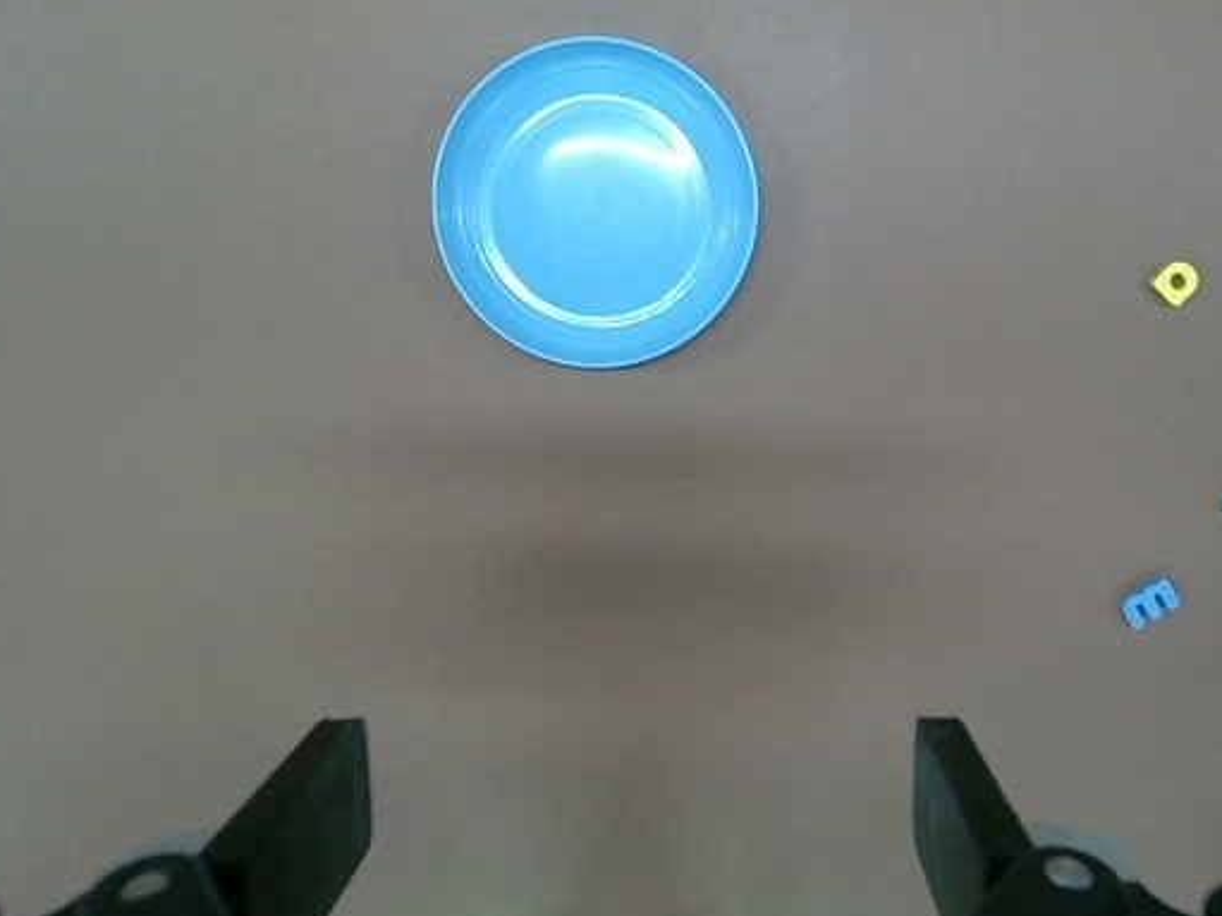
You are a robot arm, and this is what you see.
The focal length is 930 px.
Tell me the width of the blue plate located at (596,187) in the real world. approximately 19.5cm
What's the distance from my viewpoint to the blue plate located at (596,187)? approximately 57.4cm
